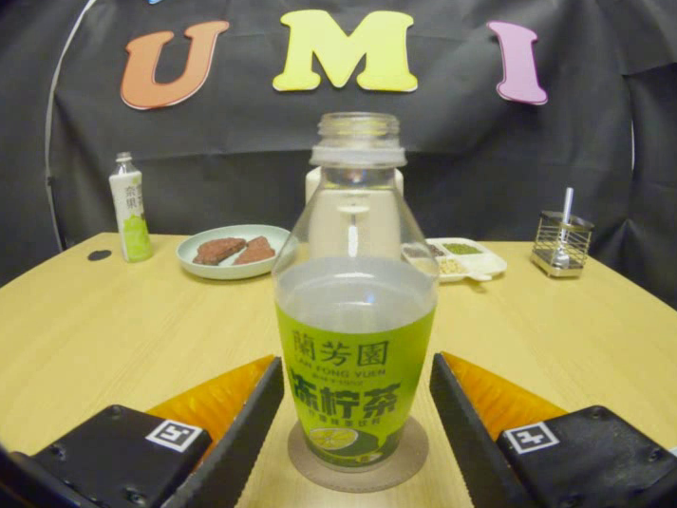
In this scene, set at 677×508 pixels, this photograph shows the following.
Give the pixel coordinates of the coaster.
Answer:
[363, 478]

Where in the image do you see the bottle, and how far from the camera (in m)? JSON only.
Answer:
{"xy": [355, 301], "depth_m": 0.095}

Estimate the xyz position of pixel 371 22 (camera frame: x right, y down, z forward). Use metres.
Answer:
(0.060, -0.604, 0.494)

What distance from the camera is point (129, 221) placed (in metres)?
0.419

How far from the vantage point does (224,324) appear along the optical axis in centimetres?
30.2

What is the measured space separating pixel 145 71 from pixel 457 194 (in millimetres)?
852

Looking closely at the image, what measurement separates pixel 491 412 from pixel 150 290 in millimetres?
424

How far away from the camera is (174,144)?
58.7 cm

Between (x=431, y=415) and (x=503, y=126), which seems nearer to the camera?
(x=431, y=415)

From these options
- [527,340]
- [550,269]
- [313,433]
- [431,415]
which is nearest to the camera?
[313,433]

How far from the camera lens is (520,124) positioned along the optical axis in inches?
22.30

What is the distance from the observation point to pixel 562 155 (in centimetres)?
58.2

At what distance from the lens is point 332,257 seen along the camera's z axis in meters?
0.101

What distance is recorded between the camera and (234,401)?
10.2 centimetres

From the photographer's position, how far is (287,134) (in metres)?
0.591

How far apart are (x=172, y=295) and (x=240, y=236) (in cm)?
21.4

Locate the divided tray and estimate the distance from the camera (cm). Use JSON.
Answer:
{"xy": [474, 259], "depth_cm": 43.1}

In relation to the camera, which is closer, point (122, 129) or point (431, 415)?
point (431, 415)

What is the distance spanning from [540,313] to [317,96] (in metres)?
0.608

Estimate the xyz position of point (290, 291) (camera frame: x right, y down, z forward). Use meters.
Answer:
(-0.017, 0.015, 0.103)
